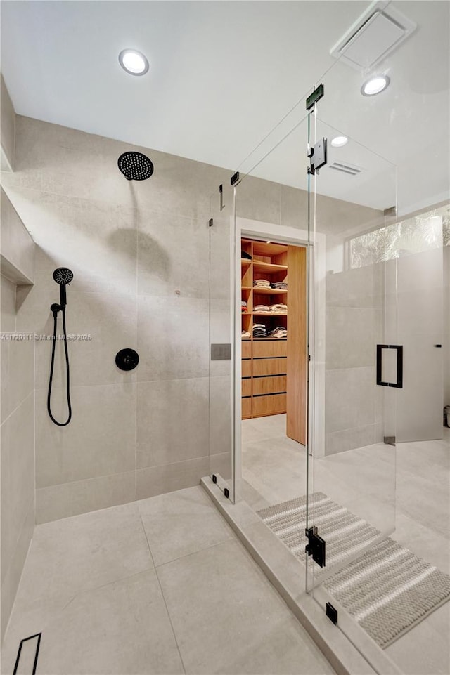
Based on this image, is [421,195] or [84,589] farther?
[421,195]

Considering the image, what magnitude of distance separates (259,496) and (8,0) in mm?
2796

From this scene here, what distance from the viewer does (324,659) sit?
3.29 feet

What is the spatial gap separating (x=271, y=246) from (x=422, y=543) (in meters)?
3.32

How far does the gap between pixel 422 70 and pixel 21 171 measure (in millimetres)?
2177

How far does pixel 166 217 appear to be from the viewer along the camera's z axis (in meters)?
2.03

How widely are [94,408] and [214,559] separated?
111 centimetres

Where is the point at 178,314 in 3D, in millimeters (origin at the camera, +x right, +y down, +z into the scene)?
(-340, -169, 2080)

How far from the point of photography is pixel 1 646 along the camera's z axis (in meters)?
1.05

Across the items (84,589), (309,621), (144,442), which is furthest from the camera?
(144,442)

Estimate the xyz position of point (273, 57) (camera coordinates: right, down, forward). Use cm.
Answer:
(23, -131, 134)

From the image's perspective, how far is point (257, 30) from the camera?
1212 millimetres

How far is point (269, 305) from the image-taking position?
451 cm

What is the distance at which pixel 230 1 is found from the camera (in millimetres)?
1103

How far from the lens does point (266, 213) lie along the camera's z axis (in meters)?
2.29

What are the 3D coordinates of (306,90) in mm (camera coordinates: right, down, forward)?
(436, -1328, 1533)

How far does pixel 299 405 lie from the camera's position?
2.94m

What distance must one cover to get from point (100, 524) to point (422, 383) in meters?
2.83

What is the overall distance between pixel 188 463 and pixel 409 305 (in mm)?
2122

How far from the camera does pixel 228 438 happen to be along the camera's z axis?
6.93 ft

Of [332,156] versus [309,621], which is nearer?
[309,621]

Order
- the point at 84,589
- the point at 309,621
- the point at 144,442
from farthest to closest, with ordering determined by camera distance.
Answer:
the point at 144,442 → the point at 84,589 → the point at 309,621

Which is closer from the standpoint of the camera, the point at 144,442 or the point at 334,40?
the point at 334,40
